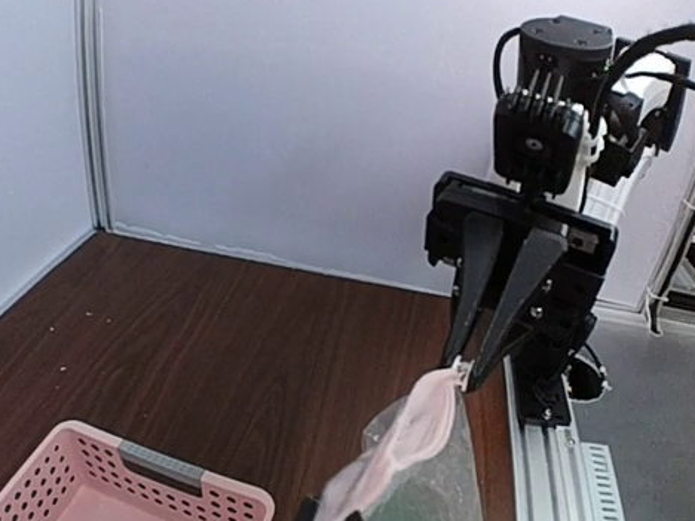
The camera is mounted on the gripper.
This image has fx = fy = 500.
Quick one: the spot at (296, 497) nearer the lens than the spot at (660, 232)? Write 1 for yes and 0 for no. 1
Quick one: the spot at (192, 407) nearer the lens than the spot at (465, 131)? Write 1 for yes and 0 for no. 1
Quick one: the spot at (17, 116) nearer the lens than the spot at (349, 499)? Write 1 for yes and 0 for no. 0
Give me the range from the camera to the spot at (42, 33). Measure in centimetres. 61.0
